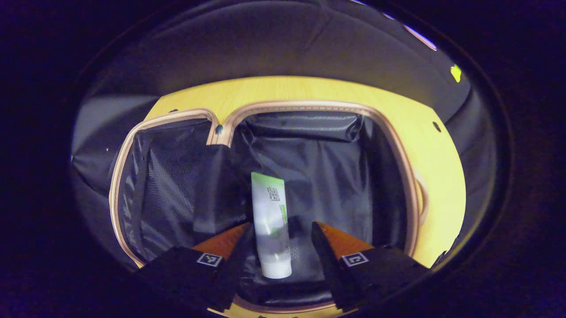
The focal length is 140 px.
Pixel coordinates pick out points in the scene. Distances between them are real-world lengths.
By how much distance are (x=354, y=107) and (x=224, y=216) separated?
23.8cm

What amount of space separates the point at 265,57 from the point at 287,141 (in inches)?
8.86

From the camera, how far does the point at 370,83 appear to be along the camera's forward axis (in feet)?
0.98

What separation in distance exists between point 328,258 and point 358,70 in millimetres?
426

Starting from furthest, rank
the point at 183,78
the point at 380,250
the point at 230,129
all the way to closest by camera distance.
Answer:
the point at 183,78, the point at 230,129, the point at 380,250

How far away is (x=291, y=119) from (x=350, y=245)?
0.18 metres

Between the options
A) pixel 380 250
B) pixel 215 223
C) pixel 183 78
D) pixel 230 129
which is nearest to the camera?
pixel 380 250

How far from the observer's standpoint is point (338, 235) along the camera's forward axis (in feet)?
0.35

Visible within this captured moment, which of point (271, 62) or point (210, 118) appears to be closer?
point (210, 118)

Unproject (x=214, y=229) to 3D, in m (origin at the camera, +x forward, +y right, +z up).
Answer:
(0.112, -0.066, -0.076)

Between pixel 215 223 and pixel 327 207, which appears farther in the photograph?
pixel 327 207

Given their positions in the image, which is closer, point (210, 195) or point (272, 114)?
point (210, 195)

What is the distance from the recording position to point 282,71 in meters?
0.28

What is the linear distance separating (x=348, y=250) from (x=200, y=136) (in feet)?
0.74

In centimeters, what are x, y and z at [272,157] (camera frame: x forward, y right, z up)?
(20.4, -1.4, 0.8)

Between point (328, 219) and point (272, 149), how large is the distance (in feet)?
0.46

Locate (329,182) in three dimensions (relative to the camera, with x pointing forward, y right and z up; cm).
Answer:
(19.5, 6.8, -3.4)

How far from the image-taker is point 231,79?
0.29m

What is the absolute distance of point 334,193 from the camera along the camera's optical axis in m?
0.19

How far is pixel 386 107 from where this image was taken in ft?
0.94

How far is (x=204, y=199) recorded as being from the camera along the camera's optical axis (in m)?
0.12

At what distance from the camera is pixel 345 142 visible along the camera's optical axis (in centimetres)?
21.5

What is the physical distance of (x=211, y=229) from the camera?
11.1 centimetres
